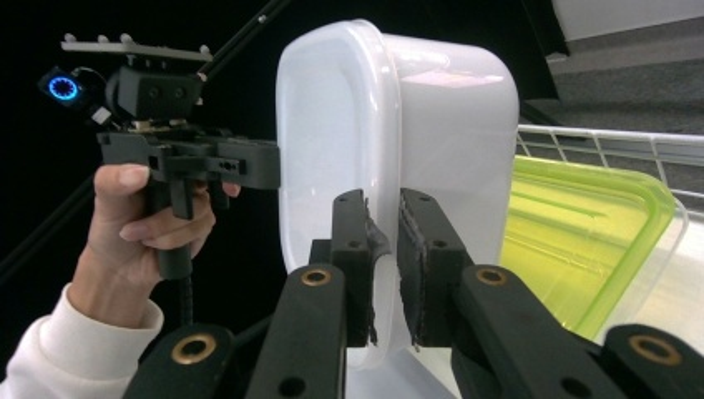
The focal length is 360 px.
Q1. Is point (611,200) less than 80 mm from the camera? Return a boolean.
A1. False

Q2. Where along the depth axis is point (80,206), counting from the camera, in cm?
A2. It's roughly 98.4 cm from the lens.

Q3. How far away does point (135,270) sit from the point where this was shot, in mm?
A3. Its depth is about 250 mm.

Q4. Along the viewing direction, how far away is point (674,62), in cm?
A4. Around 128.0 cm.

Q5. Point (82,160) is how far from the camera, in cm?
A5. Estimated at 96.8 cm.

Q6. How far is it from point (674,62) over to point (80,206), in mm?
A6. Just about 1986 mm.

